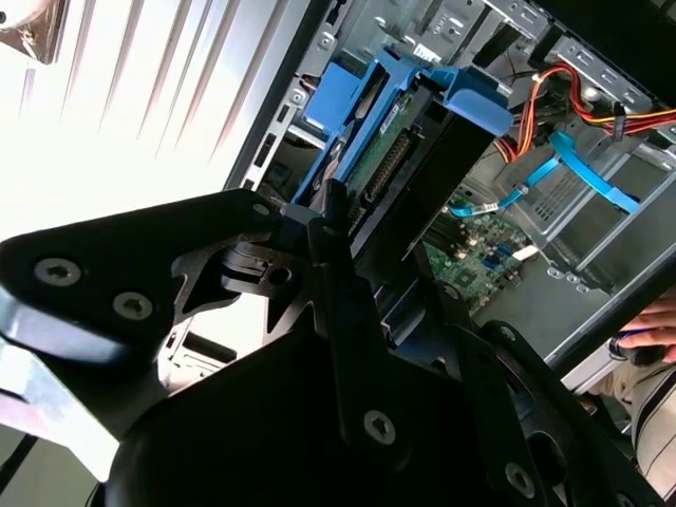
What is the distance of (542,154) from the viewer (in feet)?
1.358

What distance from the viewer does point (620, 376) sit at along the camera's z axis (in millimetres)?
887

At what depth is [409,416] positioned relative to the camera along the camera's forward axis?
0.076 m

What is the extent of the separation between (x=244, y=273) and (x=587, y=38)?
26.5cm

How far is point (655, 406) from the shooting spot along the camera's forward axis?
2.477 ft

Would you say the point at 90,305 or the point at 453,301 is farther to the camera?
the point at 453,301

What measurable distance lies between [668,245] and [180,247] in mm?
397

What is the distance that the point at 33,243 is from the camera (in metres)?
0.070

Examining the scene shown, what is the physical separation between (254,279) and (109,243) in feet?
0.140

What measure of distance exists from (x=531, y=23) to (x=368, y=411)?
0.272 m

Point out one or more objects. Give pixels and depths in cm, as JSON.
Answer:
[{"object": "disk", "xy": [396, 158], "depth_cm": 13.4}]

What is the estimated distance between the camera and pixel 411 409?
0.078 m

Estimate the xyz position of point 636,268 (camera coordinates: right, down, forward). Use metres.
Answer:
(0.265, 0.016, 0.365)

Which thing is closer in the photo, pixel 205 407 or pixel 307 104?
pixel 205 407

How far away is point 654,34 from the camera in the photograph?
0.825ft

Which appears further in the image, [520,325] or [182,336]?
[520,325]

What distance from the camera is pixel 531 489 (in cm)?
6.9

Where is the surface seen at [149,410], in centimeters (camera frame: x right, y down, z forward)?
(-2.8, 2.4, 6.2)
